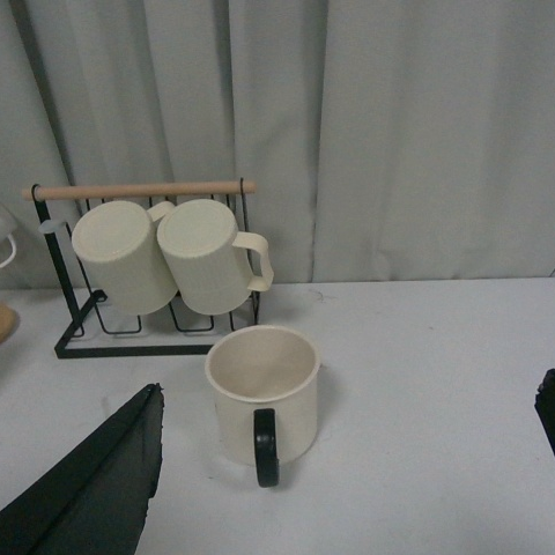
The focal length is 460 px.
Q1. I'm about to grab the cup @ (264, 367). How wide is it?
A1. 8.0 centimeters

